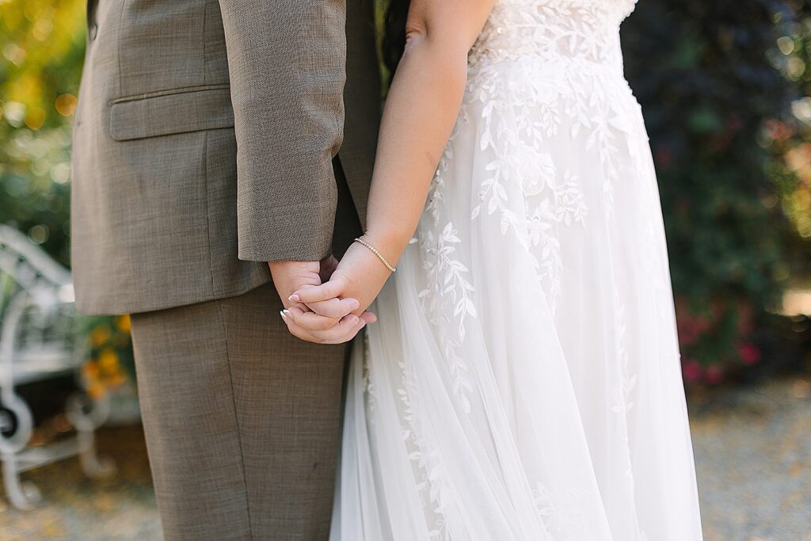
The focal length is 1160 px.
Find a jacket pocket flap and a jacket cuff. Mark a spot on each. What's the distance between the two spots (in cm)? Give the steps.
Jacket pocket flap: pixel (171, 112), depth: about 156.2 cm
Jacket cuff: pixel (286, 232), depth: about 148.2 cm
Gap in the image plane: about 23.1 cm
Depth gap = 156.2 - 148.2 = 8.0 cm
Distance = sqrt(gap in the image plane^2 + depth gap^2) = sqrt(23.1^2 + 8.0^2) = 24.4 cm
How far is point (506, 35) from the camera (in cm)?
166.9
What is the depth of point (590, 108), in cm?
169.1
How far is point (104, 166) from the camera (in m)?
1.613
